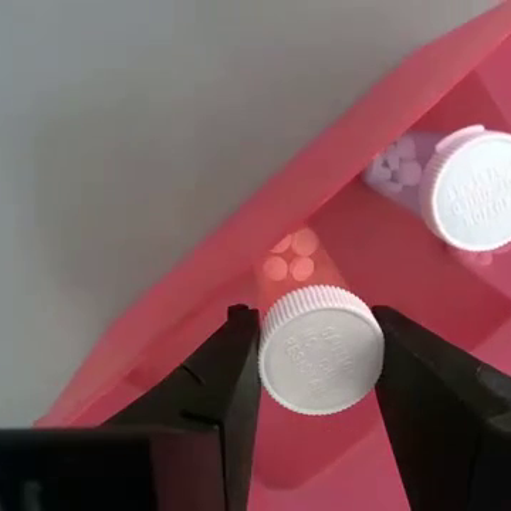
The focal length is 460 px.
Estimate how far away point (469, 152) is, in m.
0.100
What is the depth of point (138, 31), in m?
0.140
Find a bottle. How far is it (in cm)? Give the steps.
Location: (463, 176)
Edge pixels: (427, 223), (494, 131)
Size in pixels = √((494 − 427)² + (223 − 131)²) = 114 px
True size ≈ 2.4 cm
Depth = focal length × true size ÷ size in pixels = 460 × 2.4 ÷ 114 = 9.7 cm
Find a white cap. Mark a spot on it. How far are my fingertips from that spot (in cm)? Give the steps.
Where the fingertips would meet: at (329, 336), depth ≈ 10.9 cm
White cap: at (321, 345), depth ≈ 9.4 cm
Forward = object depth − fingertip depth = 9.4 − 10.9 = -1.5 cm
Right of the fingertips ≈ -0.3 cm
Down from the fingertips ≈ -0.1 cm
Straight-line distance = √(forward² + right² + down²) = √((-1.5)² + (-0.3)² + (-0.1)²) = 1.5 cm
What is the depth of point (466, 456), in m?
0.065
